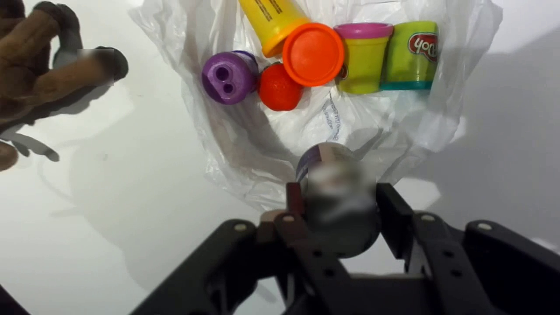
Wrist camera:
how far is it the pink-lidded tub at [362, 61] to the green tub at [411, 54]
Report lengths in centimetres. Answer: 4.0 centimetres
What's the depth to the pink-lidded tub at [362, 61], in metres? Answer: 0.272 metres
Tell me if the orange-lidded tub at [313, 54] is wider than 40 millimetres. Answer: yes
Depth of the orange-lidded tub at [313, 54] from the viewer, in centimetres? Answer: 26.8 centimetres
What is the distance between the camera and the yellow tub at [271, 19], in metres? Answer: 0.269 metres
